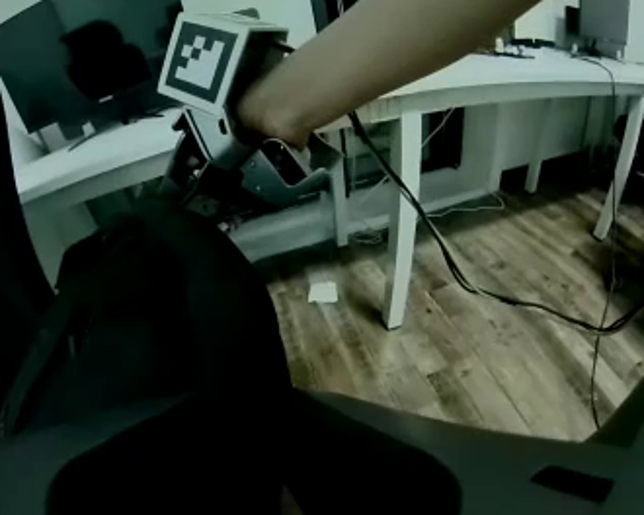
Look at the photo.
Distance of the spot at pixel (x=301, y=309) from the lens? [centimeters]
about 124 cm
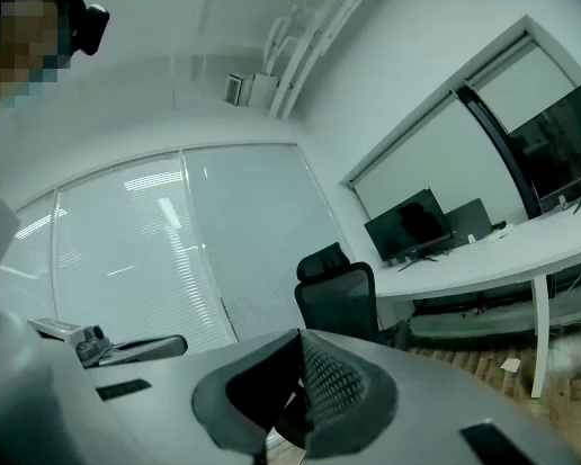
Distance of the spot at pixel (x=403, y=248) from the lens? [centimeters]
about 122 cm
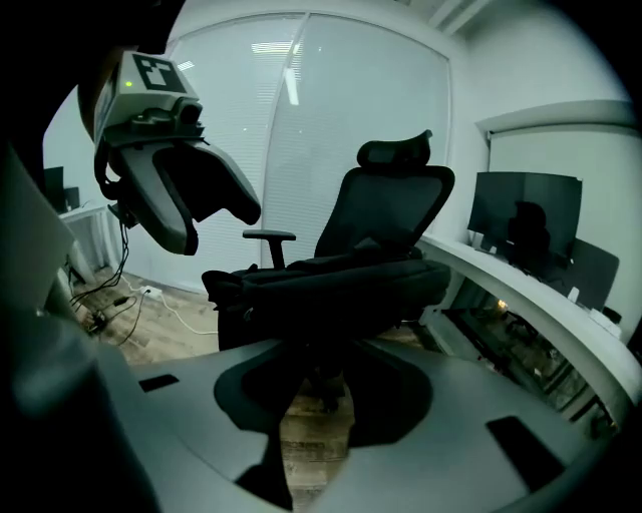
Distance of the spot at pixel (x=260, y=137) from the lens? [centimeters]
about 76 cm
